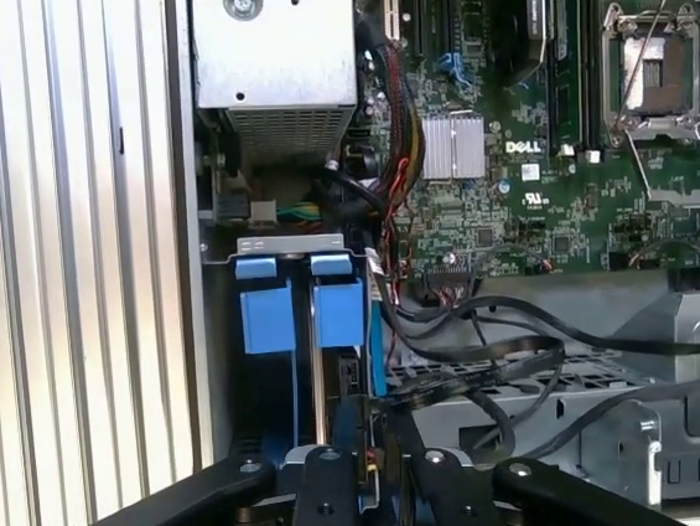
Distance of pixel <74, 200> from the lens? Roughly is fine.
~13 inches

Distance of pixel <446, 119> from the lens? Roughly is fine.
~13 inches

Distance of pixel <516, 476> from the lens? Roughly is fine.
~4 inches

